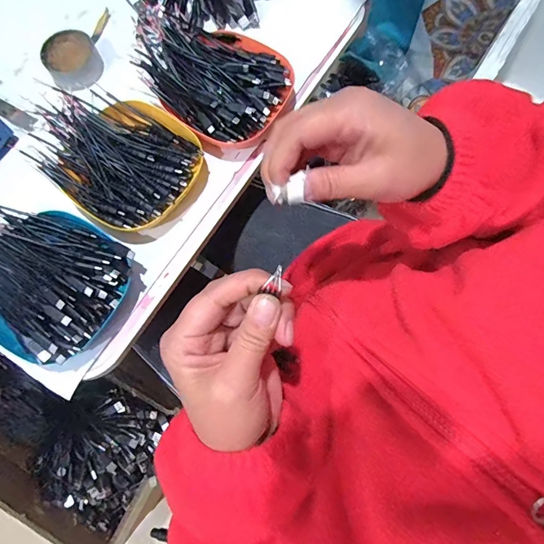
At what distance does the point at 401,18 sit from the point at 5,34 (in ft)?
2.335

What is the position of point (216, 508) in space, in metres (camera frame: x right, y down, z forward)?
(-0.033, 0.141, 0.229)

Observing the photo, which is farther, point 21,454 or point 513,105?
point 21,454

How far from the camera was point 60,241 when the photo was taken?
38.1cm

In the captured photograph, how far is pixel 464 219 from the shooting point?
26.9cm

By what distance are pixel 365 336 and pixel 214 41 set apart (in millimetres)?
372

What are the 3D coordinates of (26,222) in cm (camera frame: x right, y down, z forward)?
(-24.6, -5.0, 38.3)

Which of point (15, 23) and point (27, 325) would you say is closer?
point (27, 325)

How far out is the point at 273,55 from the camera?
1.467ft

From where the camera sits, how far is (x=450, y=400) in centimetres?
21.8

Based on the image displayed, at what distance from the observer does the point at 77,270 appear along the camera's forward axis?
0.369m

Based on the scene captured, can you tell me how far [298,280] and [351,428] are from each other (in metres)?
0.230

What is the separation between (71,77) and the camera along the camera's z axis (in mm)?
462

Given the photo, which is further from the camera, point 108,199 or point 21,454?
point 21,454

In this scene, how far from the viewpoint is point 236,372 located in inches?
8.42

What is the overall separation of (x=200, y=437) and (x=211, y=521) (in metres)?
0.052

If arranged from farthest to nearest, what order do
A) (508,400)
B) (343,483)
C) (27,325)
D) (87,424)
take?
(87,424), (27,325), (343,483), (508,400)

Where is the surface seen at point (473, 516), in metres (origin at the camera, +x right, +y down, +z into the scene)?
(0.093, 0.113, 0.177)

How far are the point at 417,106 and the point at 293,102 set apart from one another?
62.1 cm

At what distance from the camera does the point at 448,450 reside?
0.204 meters

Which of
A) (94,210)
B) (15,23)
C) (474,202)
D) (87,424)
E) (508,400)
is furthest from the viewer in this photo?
(87,424)

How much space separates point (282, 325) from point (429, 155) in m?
0.142

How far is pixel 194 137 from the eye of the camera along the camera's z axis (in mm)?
416
